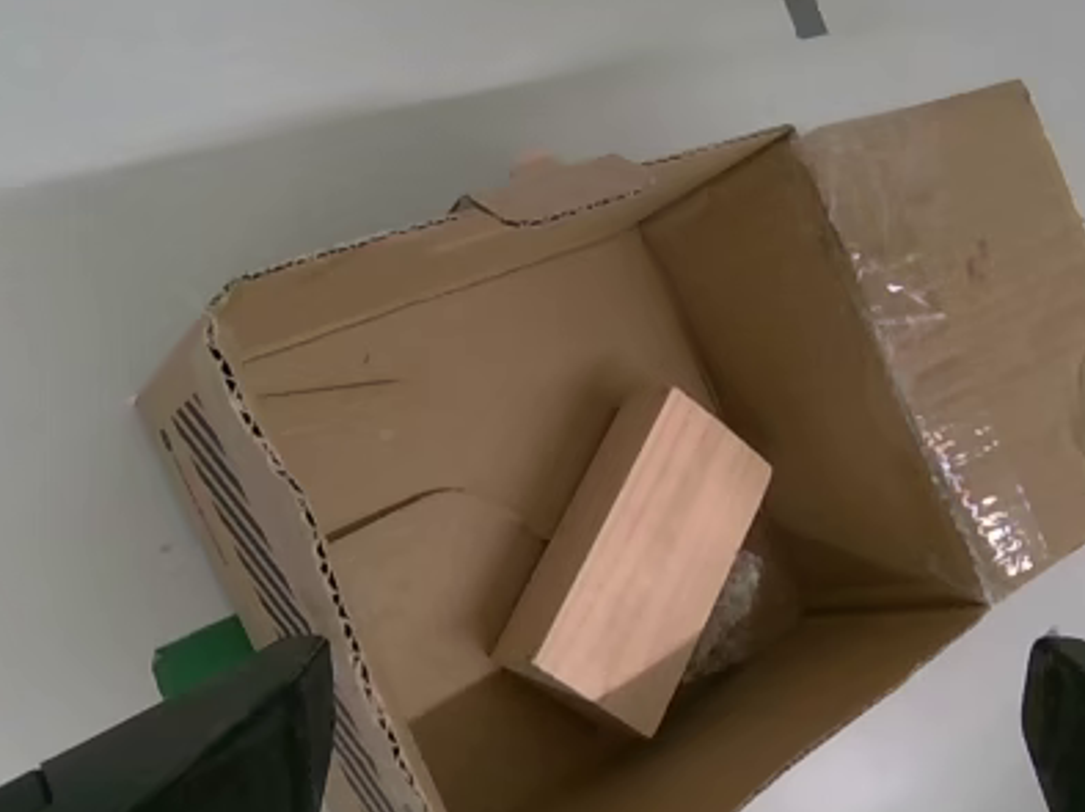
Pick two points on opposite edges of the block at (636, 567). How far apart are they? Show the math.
Real span ~ 12.7 cm
Opposite edges: (570, 701), (712, 417)
Apparent span = sqrt((712 - 570)**2 + (701 - 417)**2) = 318 px
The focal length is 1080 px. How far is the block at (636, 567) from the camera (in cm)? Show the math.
Depth = focal length * real span / apparent span = 1080 * 12.7 / 318 = 43.1 cm
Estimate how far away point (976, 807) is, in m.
0.550
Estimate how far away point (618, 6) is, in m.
0.502
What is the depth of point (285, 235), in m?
0.402
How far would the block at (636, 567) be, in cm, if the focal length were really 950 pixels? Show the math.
Depth = focal length * real span / apparent span = 950 * 12.7 / 318 = 37.9 cm
